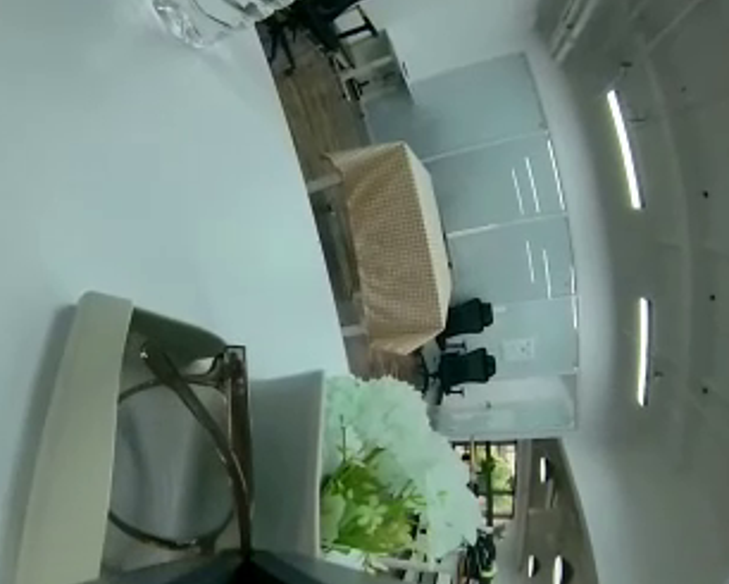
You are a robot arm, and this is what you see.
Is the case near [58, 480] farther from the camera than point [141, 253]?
no

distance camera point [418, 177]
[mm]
Looks like 1661 millimetres.

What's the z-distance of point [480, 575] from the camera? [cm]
213 centimetres.

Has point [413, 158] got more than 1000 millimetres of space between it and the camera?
yes

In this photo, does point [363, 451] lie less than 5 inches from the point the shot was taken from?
no

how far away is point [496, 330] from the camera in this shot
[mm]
Looks like 4806 millimetres.

